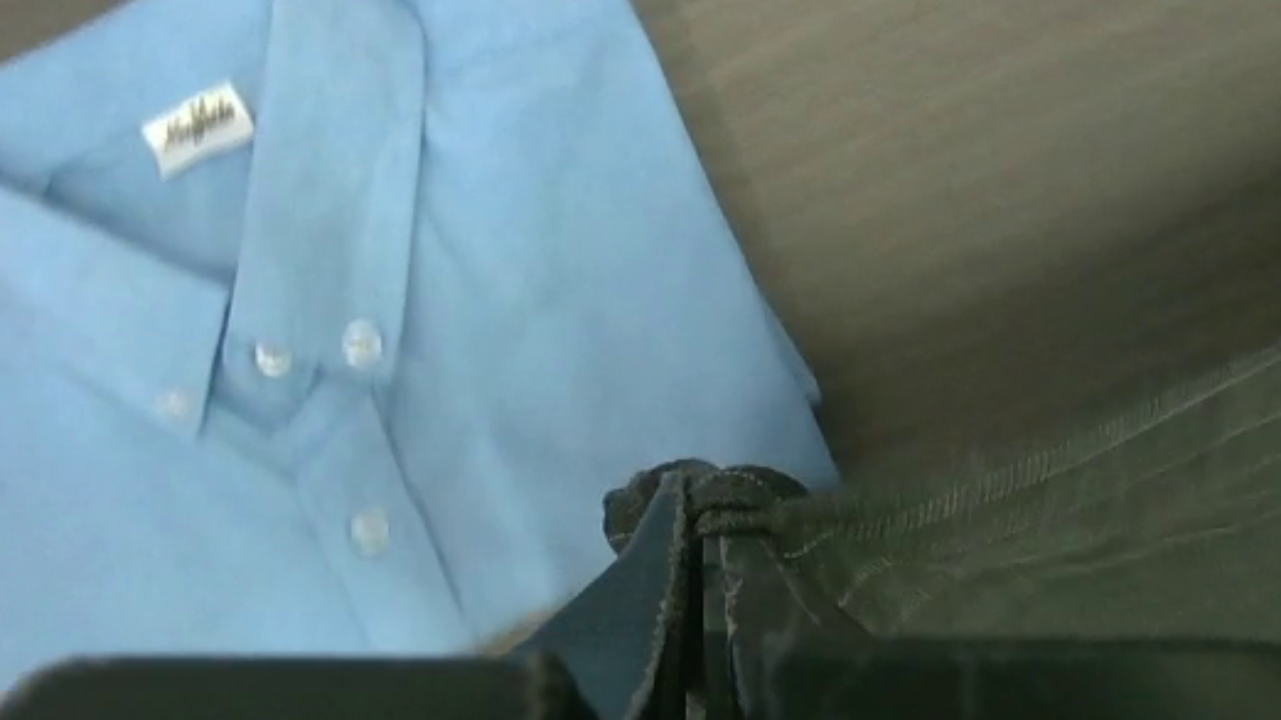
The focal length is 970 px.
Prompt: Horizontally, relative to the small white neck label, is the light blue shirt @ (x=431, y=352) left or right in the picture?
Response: right

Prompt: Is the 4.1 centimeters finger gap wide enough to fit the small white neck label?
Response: yes

